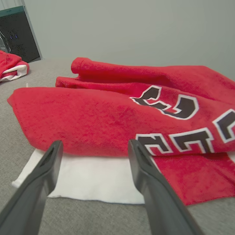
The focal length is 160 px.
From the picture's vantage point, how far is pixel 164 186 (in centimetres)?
7.3

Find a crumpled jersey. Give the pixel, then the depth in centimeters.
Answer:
[96,118], 15.4 centimeters

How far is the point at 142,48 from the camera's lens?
64.9 centimetres

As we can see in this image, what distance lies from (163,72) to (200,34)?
43.7 centimetres

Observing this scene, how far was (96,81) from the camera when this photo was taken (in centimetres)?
23.9

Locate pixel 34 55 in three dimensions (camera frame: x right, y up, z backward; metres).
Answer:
(-0.936, 0.717, -1.760)

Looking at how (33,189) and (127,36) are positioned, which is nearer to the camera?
(33,189)

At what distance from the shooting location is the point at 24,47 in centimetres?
161.7

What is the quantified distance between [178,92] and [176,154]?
0.071m

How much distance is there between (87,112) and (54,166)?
82 millimetres

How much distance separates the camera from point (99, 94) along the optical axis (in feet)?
0.534

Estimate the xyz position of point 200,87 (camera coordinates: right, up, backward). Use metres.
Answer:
(0.091, 0.033, -0.197)

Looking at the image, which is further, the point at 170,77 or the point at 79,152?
the point at 170,77

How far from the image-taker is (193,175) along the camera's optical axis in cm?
13.7

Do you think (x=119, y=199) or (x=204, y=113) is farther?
(x=204, y=113)

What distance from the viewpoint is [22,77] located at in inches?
14.43

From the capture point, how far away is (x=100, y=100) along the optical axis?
0.156 meters

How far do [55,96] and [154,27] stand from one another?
543mm
